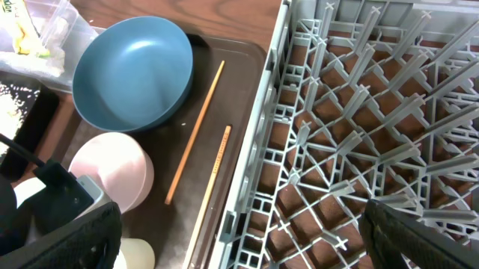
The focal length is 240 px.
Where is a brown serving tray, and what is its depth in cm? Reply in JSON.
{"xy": [159, 223], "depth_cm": 34.1}
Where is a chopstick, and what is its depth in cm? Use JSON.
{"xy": [174, 186], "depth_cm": 35.0}
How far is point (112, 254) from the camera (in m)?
0.088
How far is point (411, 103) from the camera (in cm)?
26.0
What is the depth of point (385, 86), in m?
0.341
